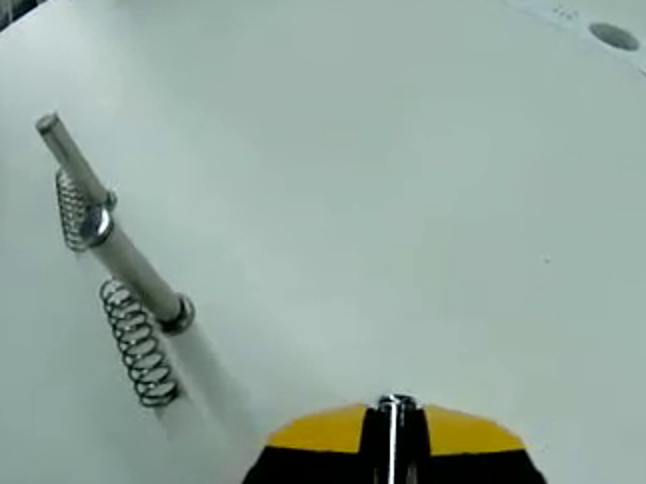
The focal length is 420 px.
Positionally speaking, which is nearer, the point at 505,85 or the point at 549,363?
the point at 549,363

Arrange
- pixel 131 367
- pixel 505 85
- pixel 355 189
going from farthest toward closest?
1. pixel 505 85
2. pixel 355 189
3. pixel 131 367

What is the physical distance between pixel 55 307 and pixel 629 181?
0.888ft

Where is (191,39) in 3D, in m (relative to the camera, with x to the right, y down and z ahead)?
(-0.105, -0.149, 0.282)

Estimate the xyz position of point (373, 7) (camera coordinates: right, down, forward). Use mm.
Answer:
(31, -172, 274)

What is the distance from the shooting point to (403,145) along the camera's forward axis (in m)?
0.187

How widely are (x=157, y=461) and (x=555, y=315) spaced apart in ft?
0.484

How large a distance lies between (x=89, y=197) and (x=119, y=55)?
0.583 feet

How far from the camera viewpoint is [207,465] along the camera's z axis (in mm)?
121

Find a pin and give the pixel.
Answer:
[391, 477]

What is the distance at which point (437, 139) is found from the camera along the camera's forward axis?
0.612ft

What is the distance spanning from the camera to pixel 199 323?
0.495 ft

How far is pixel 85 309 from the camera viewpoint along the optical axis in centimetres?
16.1

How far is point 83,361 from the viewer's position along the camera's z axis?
0.147m

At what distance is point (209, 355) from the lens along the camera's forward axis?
0.143 meters

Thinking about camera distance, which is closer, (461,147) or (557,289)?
(557,289)

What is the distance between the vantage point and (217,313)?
0.152 metres

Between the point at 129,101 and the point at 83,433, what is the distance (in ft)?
0.659
